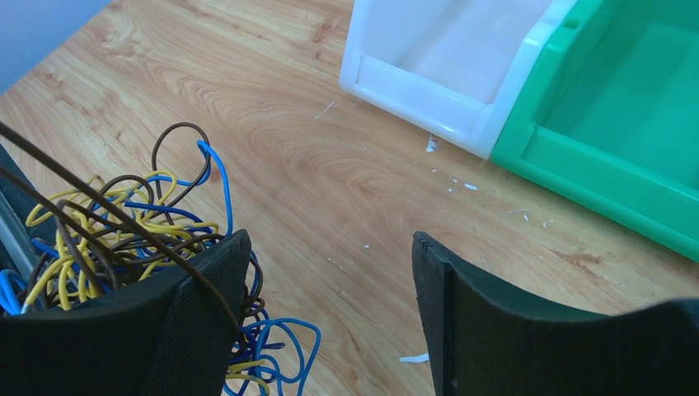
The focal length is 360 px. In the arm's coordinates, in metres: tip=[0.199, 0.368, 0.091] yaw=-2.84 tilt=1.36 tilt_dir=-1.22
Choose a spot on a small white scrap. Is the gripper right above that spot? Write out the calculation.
Small white scrap: at (411, 359)
Going straight down, the gripper lands at: (368, 288)
Error right in the picture: about 0.023 m
Error up in the picture: about -0.041 m
Picture right, in the arm's axes = (cos(yaw), sin(yaw)) = (cos(-2.84), sin(-2.84)) = (-0.955, -0.297)
Picture up, in the arm's axes = (-sin(yaw), cos(yaw)) = (0.297, -0.955)
Move = error right * picture right + error up * picture up = 0.023 * (-0.955, -0.297) + (-0.041) * (0.297, -0.955) = (-0.034, 0.032) m
Goal = tip + move = (0.199, 0.368) + (-0.034, 0.032) = (0.165, 0.400) m
Length of the move = sqrt((-0.034)^2 + 0.032^2) = 0.047 m
Lined up (within 0.02 m)? 0.047 >= 0.02, so no
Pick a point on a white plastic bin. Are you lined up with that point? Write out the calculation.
White plastic bin: at (443, 54)
Going straight down, the gripper lands at: (368, 288)
Error right in the picture: about 0.069 m
Error up in the picture: about 0.184 m
Picture right, in the arm's axes = (cos(yaw), sin(yaw)) = (cos(-2.84), sin(-2.84)) = (-0.955, -0.297)
Picture up, in the arm's axes = (-sin(yaw), cos(yaw)) = (0.297, -0.955)
Move = error right * picture right + error up * picture up = 0.069 * (-0.955, -0.297) + 0.184 * (0.297, -0.955) = (-0.011, -0.196) m
Goal = tip + move = (0.199, 0.368) + (-0.011, -0.196) = (0.188, 0.172) m
Length of the move = sqrt((-0.011)^2 + (-0.196)^2) = 0.196 m
Lined up (within 0.02 m)? 0.196 >= 0.02, so no
